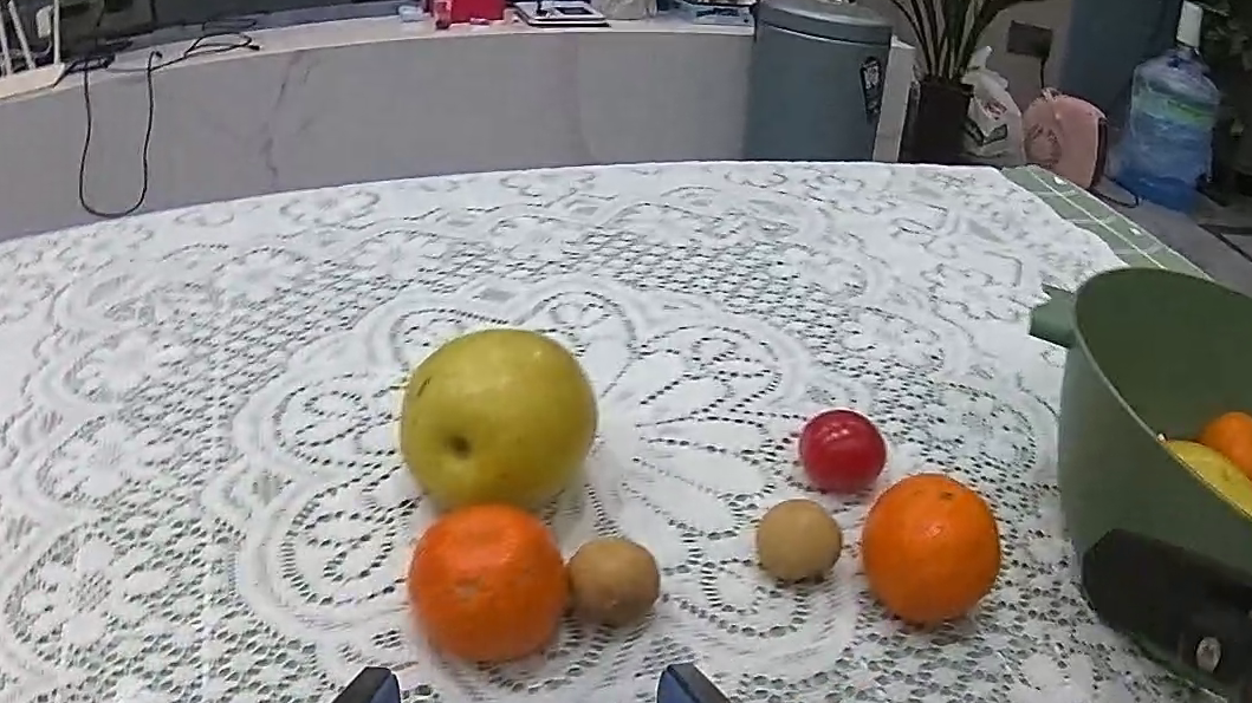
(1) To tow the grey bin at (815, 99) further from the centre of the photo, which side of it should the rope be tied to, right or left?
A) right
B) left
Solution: A
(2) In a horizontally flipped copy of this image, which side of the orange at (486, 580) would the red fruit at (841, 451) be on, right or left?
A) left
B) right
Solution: A
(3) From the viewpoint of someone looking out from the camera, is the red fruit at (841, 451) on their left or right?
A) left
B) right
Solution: B
